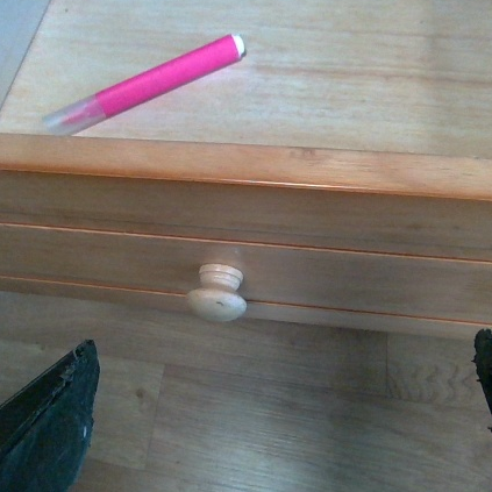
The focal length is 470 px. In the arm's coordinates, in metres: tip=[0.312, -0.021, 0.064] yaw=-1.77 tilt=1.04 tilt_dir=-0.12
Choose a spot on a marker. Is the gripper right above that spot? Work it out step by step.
Marker: pixel (149, 84)
Where the gripper would land: (297, 472)
Gap right in the picture ≈ -0.078 m
Gap up in the picture ≈ 0.193 m
Picture right, in the arm's axes = (cos(yaw), sin(yaw)) = (cos(-1.77), sin(-1.77)) = (-0.198, -0.980)
Picture up, in the arm's axes = (-sin(yaw), cos(yaw)) = (0.980, -0.198)
Move = gap right × picture right + gap up × picture up = -0.078 × (-0.198, -0.980) + 0.193 × (0.980, -0.198) = (0.205, 0.038) m
Goal = tip + move = (0.312, -0.021) + (0.205, 0.038) = (0.517, 0.017) m
Distance to move = √(0.205² + 0.038²) = 0.208 m
Lined up (within 0.02 m)? 0.208 ≥ 0.02, so no
